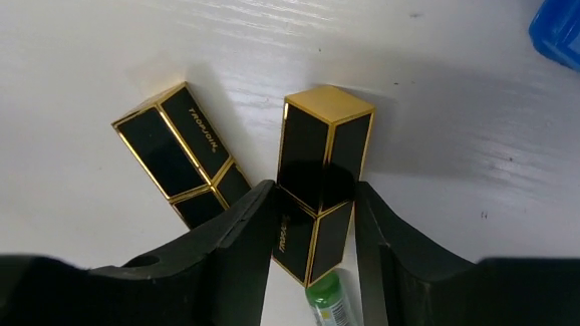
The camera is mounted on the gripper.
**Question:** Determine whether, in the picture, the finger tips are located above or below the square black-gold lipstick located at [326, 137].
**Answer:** below

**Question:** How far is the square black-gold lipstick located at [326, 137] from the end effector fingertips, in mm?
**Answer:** about 33 millimetres

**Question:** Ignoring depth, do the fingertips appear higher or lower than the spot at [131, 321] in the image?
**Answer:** higher

